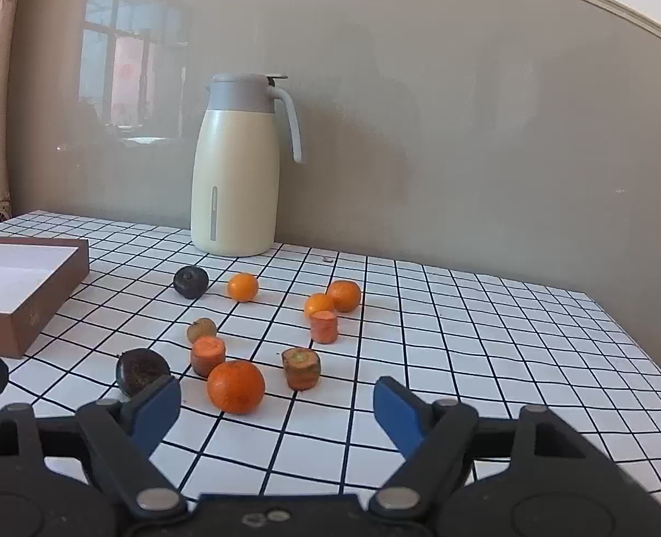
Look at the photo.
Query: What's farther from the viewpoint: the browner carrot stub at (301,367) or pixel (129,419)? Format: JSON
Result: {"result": "browner carrot stub at (301,367)"}
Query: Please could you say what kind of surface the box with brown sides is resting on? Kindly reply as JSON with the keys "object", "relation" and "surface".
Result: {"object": "box with brown sides", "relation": "on", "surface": "white surface with a black grid"}
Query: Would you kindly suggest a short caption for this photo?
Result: Robot gripper facing scattered produce on a table
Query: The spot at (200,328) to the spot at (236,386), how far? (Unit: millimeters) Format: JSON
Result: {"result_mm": 100}
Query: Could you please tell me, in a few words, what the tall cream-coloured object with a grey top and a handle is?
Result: A jug or thermos pitcher
